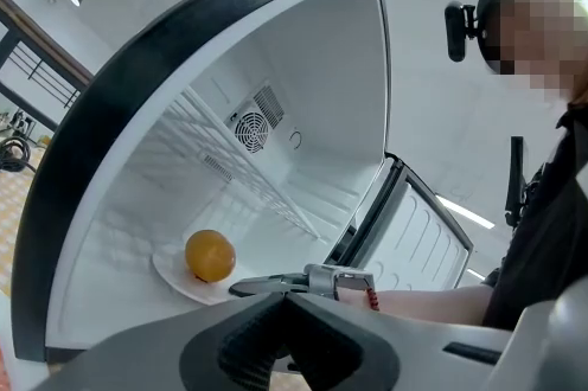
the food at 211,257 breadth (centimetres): 7.2
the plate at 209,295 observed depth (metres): 0.211
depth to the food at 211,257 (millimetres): 218
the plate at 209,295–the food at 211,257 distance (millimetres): 52
